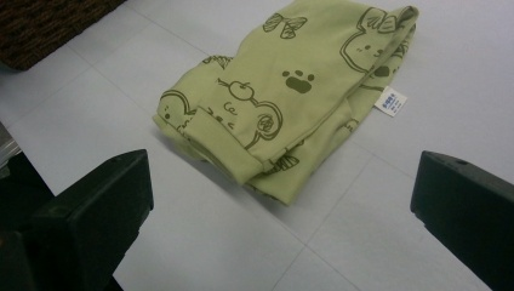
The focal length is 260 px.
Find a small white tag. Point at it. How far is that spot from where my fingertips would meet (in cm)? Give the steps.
Where the fingertips would meet: pixel (277, 160), depth ≈ 11.2 cm
Small white tag: pixel (390, 101), depth ≈ 23.5 cm
Forward = object depth − fingertip depth = 23.5 − 11.2 = 12.3 cm
Right of the fingertips ≈ 11.1 cm
Down from the fingertips ≈ -4.6 cm
Total distance = √(forward² + right² + down²) = √(12.3² + 11.1² + (-4.6)²) = 17.2 cm
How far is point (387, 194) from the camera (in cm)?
19.9
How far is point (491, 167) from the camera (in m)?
0.199
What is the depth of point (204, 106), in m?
0.203
